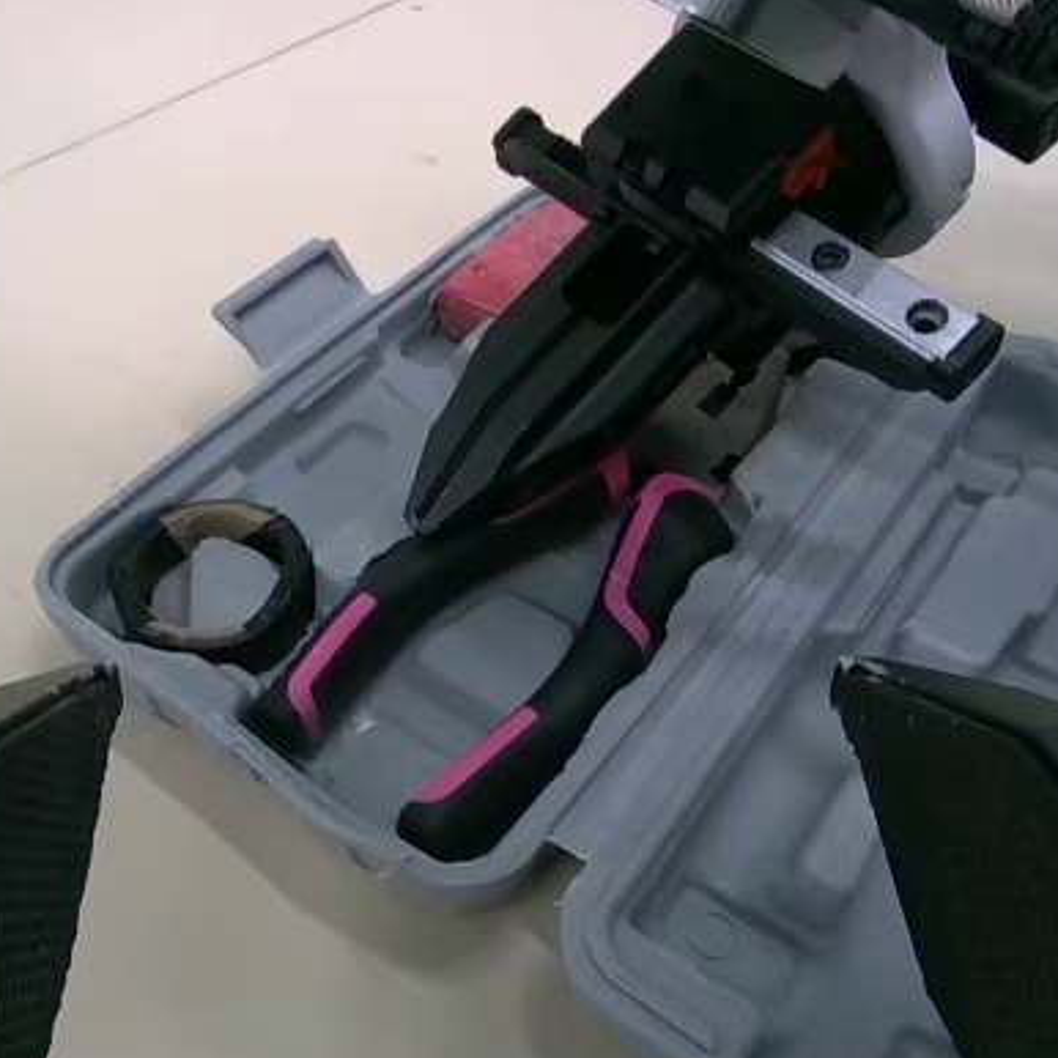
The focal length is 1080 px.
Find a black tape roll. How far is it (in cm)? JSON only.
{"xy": [171, 535], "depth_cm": 23.6}
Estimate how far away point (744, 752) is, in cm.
18.9
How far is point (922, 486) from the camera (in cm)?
23.0
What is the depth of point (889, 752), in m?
0.091
